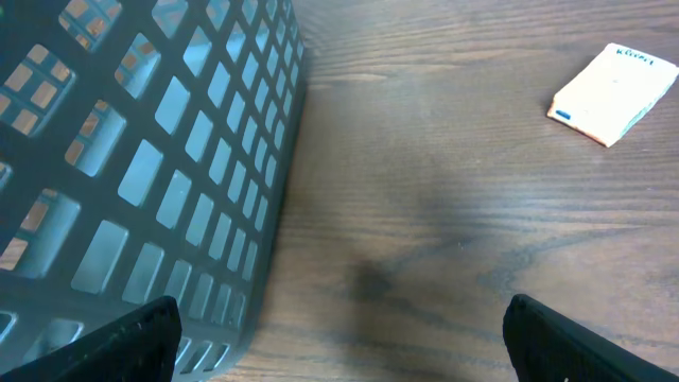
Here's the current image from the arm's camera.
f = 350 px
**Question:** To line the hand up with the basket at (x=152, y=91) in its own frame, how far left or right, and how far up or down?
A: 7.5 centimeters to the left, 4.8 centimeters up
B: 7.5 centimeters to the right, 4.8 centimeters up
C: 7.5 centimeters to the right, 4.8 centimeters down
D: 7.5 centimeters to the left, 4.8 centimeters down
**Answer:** A

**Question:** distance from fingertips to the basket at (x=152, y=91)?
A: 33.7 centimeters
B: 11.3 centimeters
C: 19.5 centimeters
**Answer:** B

